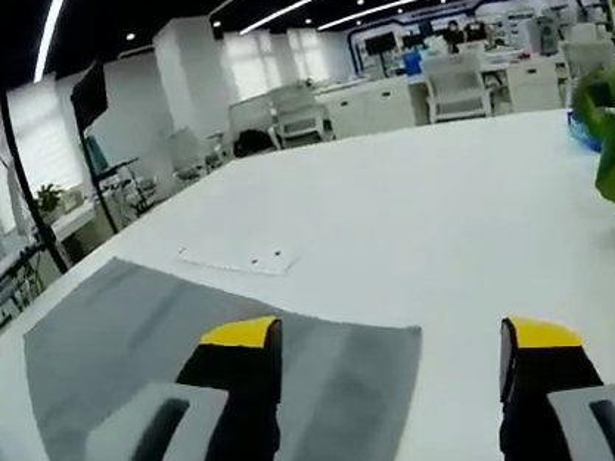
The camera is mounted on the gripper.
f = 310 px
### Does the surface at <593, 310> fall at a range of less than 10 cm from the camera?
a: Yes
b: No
b

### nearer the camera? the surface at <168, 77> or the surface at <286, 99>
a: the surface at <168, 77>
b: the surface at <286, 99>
b

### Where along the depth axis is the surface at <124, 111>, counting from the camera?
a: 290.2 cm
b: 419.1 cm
b

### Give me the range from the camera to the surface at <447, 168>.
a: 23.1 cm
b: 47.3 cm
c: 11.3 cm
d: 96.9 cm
b

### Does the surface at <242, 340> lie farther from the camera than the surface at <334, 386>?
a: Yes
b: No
b

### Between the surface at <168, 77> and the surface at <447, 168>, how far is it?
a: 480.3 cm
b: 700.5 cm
a

